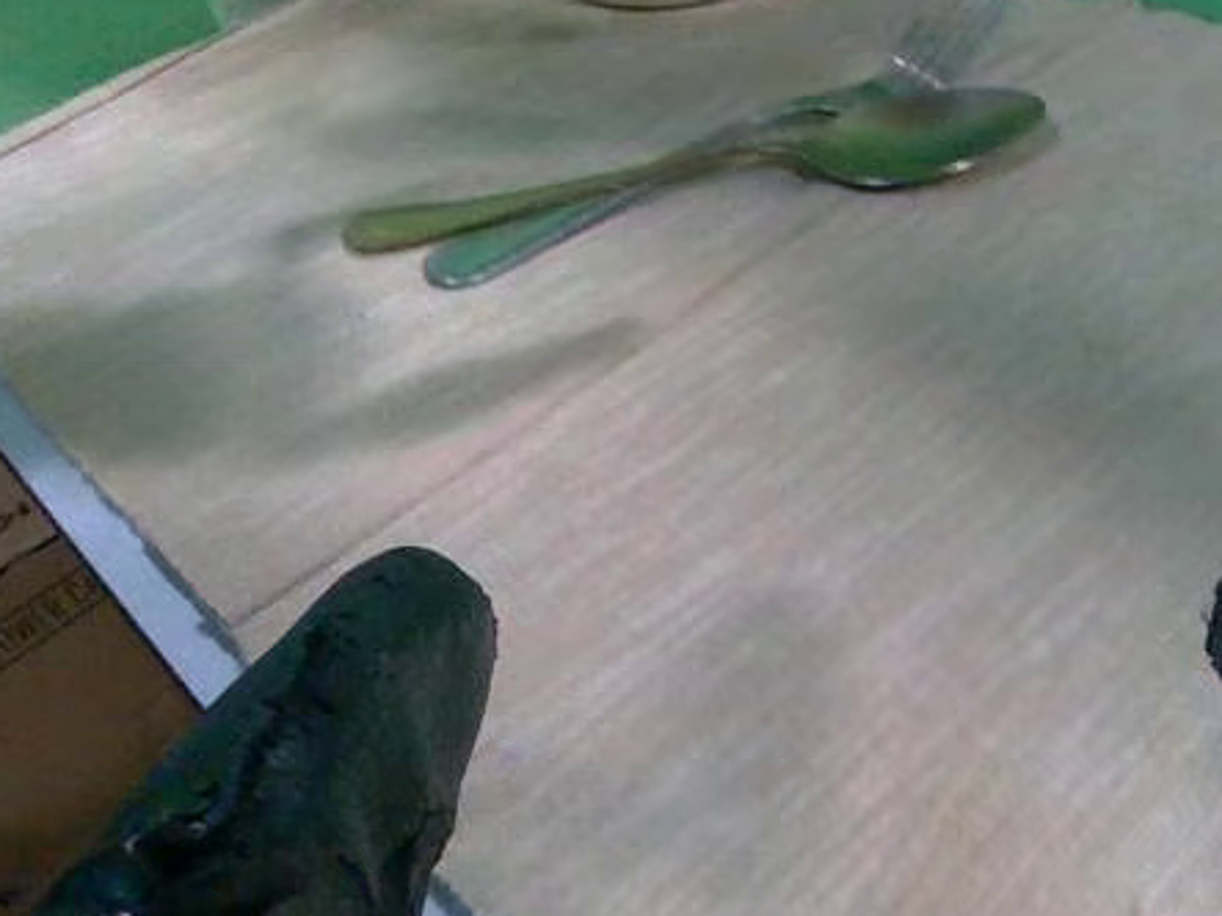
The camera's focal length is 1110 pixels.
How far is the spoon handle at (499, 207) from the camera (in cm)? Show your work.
Real span ≈ 11.8 cm
Endpoints: (343, 237), (760, 158)
Span in pixels = √((760 - 343)² + (237 - 158)²) = 424 px
Depth = focal length · real span / span in pixels = 1110 · 11.8 / 424 = 30.9 cm
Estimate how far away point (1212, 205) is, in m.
0.28
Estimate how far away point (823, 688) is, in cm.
19.9
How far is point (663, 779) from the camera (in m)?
0.19
